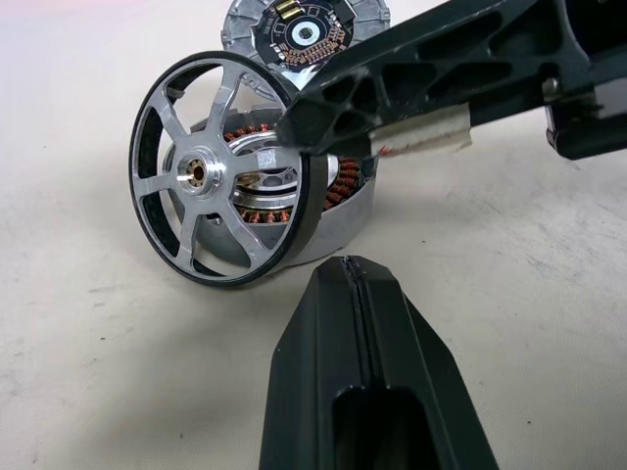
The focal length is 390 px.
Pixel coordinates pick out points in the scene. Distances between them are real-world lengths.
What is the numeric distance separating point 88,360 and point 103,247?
50 mm

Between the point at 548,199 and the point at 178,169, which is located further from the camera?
the point at 548,199

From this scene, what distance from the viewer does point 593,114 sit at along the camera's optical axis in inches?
3.18

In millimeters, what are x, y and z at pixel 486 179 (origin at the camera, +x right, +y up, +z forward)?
(87, 29, 195)

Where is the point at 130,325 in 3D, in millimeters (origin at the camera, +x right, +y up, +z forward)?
(-65, -31, 136)

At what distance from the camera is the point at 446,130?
0.290 ft

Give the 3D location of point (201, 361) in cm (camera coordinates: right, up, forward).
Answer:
(-3.7, -4.1, 12.7)

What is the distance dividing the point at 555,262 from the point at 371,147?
111 millimetres

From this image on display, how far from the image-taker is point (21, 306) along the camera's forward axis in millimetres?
142

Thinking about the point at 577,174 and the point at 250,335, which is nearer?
the point at 250,335

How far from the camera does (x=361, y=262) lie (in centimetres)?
8.8

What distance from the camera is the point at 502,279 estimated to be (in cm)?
15.4

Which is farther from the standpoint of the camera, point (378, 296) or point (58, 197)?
point (58, 197)

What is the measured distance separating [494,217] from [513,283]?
0.037m

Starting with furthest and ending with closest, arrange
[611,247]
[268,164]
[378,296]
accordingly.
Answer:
[611,247] > [268,164] > [378,296]

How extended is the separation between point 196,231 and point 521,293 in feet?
0.414

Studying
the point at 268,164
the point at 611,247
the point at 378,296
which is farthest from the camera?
the point at 611,247

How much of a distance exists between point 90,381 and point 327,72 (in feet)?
0.386

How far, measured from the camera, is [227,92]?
123 millimetres

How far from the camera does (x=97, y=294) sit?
145 millimetres

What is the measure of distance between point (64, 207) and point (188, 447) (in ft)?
0.410

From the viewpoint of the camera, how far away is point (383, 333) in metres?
0.064

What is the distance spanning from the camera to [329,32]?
18.5 cm
